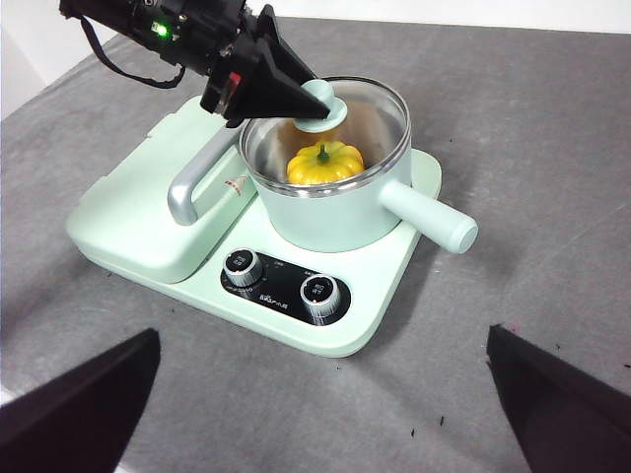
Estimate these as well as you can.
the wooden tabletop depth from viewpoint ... Not in frame.
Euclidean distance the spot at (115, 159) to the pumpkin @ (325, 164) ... 40.8 centimetres.
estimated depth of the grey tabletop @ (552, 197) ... 48.9 centimetres.
